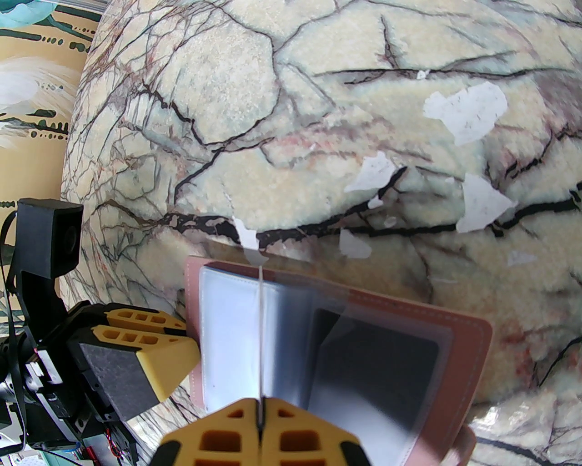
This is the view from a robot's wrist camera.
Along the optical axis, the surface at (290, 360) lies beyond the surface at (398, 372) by 3.3 cm.
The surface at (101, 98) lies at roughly 32.9 cm from the camera.
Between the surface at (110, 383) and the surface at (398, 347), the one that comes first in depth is the surface at (398, 347).
